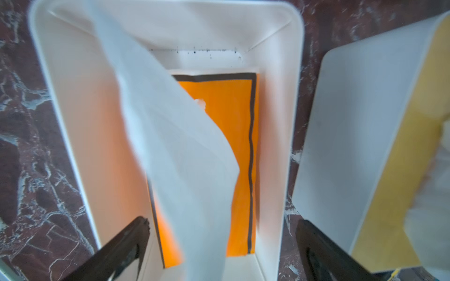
How far in the gripper's pointing direction does the orange pack lie beyond the fingertips (millimetres)? Digits only. Answer: 47
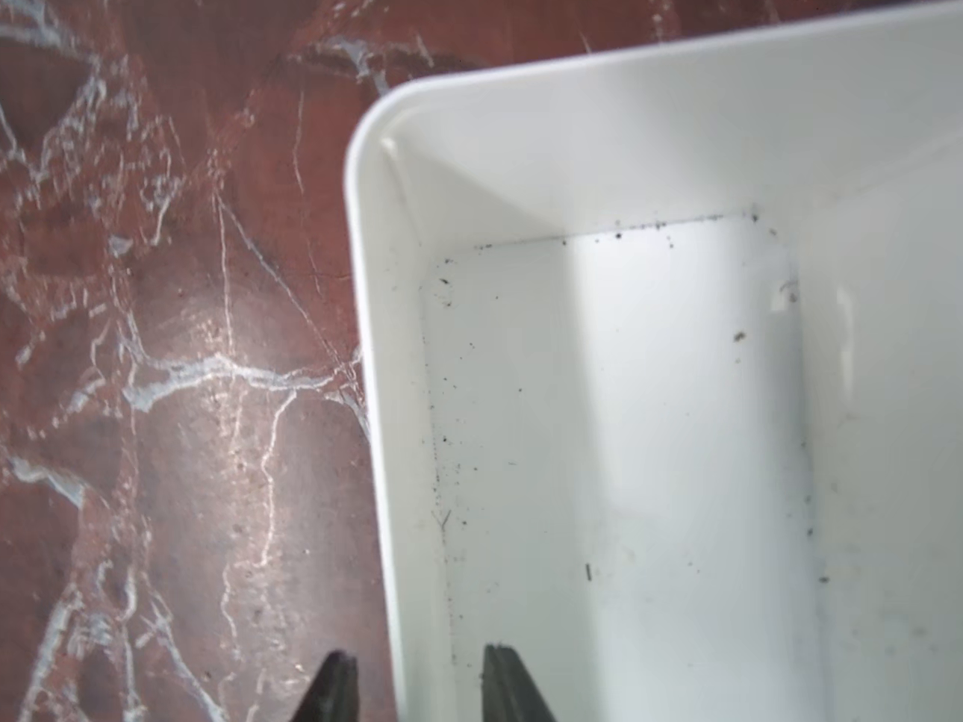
How far in the gripper's pointing direction does the white box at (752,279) lie beyond the fingertips (millimetres)? Digits only. Answer: 97
